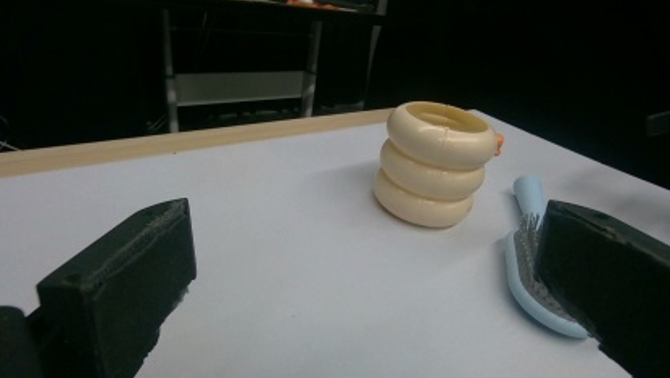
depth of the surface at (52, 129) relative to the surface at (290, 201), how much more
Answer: 0.906m
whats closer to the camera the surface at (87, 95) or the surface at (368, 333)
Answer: the surface at (368, 333)
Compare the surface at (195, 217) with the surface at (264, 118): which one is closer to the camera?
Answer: the surface at (195, 217)
